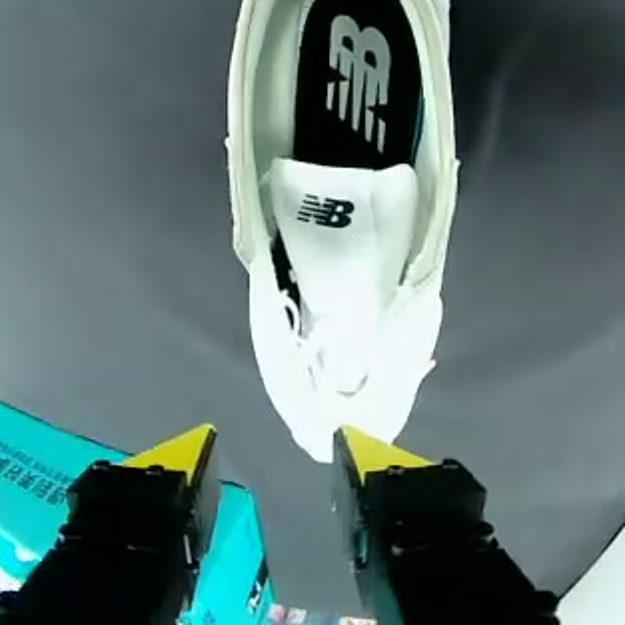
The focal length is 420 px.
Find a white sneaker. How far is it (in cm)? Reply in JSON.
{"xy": [342, 116], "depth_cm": 17.7}
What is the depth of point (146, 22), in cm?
22.4
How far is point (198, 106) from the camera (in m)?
0.24
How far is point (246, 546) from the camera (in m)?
0.35
